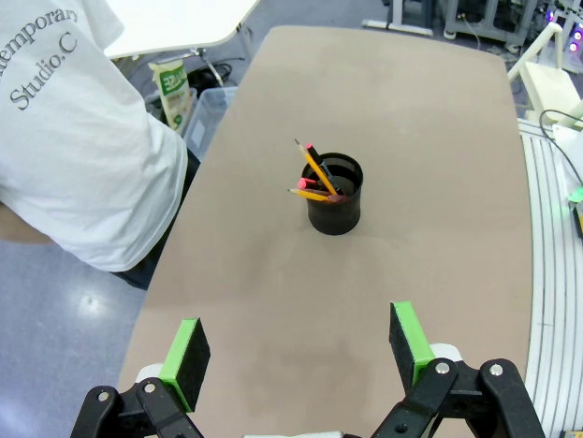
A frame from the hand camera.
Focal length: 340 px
1. depth from camera for the holder at (333,193)
~0.444 metres.
2. is the spot at (110,381) further away than 0.82 metres from cam
Yes.
3. What depth does the camera see the spot at (259,121) at?
~0.647 metres.
